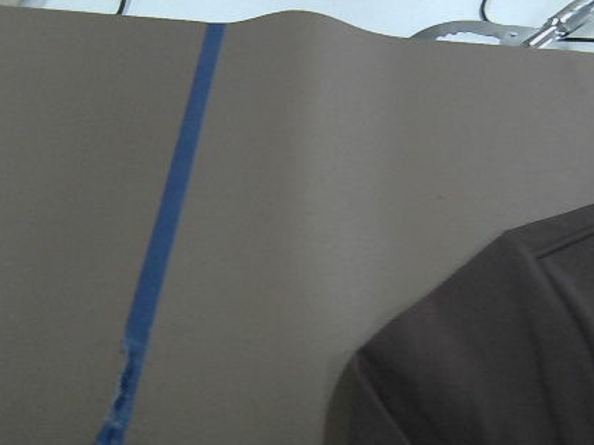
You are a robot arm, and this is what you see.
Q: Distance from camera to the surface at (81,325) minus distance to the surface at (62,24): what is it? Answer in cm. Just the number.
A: -11.2
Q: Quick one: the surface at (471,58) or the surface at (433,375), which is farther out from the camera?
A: surface at (471,58)
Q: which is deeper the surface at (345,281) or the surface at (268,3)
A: surface at (268,3)
